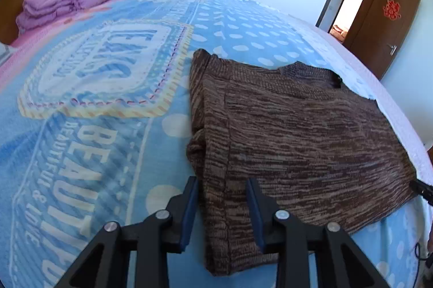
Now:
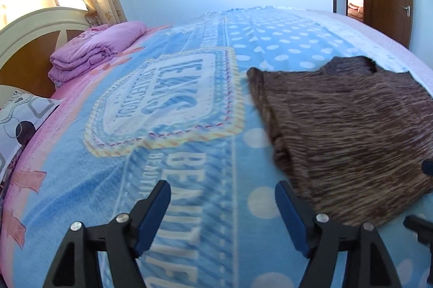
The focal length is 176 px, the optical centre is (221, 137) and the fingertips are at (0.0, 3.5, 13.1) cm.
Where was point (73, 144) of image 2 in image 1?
[9, 100]
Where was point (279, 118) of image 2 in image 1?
[208, 104]
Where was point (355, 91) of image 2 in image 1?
[309, 100]
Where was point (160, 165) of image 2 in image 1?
[71, 137]
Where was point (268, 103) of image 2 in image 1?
[202, 87]
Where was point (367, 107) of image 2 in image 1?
[319, 117]
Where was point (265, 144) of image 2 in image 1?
[184, 135]
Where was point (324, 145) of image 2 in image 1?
[255, 145]
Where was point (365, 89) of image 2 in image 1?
[322, 101]
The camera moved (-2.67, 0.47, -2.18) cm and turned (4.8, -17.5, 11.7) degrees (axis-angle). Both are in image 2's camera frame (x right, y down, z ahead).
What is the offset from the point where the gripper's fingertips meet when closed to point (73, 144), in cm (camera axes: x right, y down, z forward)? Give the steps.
Same point in image 1: (9, 100)
Lens distortion: too large to triangulate
Depth ~ 21.1 cm
Right of the camera ~ -23.9 cm
Down from the camera ~ 1.2 cm
Offset = (right, down, depth) - fingertips = (-23.9, 1.2, 21.1) - (0.0, 3.5, 13.1) = (-23.9, -2.3, 8.0) cm
Between the fingers? no
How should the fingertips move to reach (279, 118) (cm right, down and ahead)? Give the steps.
Same point in image 1: (208, 104)
Lens distortion: too large to triangulate
Depth ~ 17.4 cm
Right of the camera ~ 6.0 cm
Down from the camera ~ -2.0 cm
Offset = (right, down, depth) - fingertips = (6.0, -2.0, 17.4) - (0.0, 3.5, 13.1) = (6.0, -5.5, 4.3) cm
Between the fingers? no
